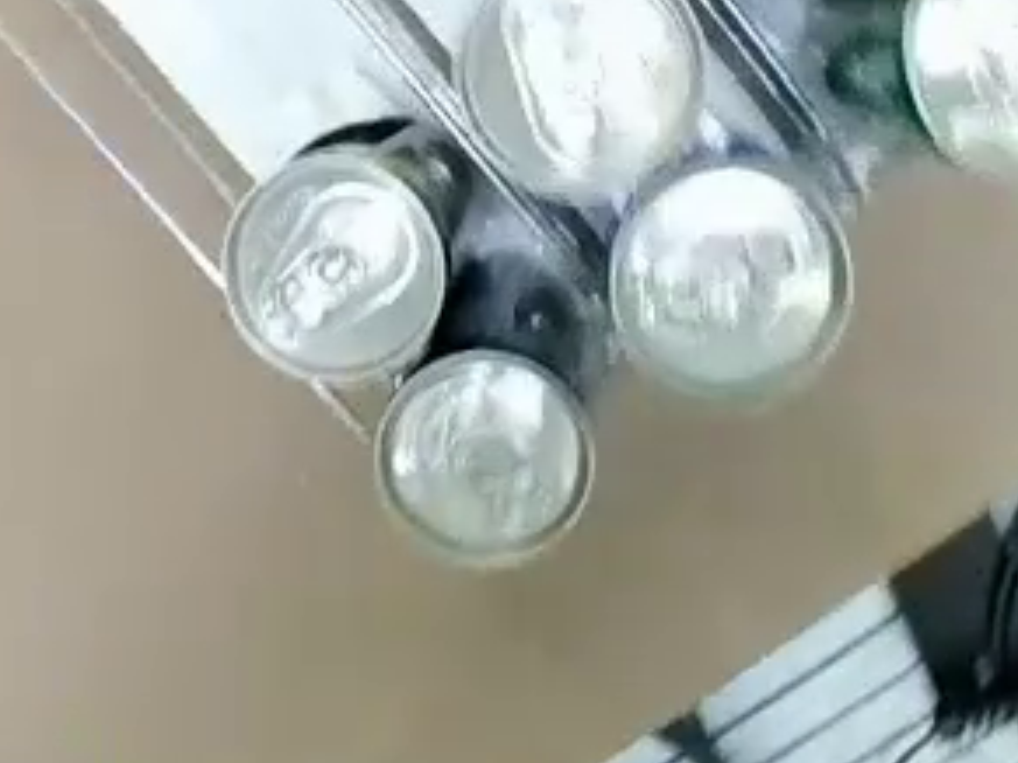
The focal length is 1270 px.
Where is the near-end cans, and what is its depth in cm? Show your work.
Location: (578, 71)
Opposite edges: (486, 134), (684, 9)
Size in the image = √((684 - 486)² + (134 - 9)²) = 234 px
Actual size ≈ 4.8 cm
Distance = focal length · actual size / size in the image = 1270 · 4.8 / 234 = 26.1 cm
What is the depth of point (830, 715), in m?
0.628
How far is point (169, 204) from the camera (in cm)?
40.1
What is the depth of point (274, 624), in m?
0.454
